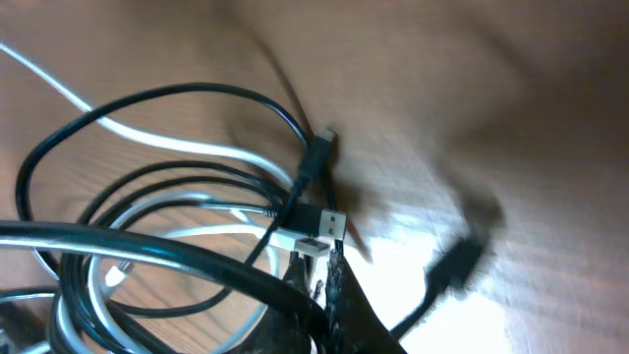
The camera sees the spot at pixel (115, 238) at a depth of 0.067 m.
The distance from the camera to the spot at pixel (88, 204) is 0.297 m.
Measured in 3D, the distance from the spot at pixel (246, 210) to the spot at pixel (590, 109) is 0.169 m.
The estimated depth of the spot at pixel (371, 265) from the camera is 0.164 m.
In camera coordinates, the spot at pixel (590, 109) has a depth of 0.114 m.
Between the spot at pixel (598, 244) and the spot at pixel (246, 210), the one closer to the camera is the spot at pixel (598, 244).
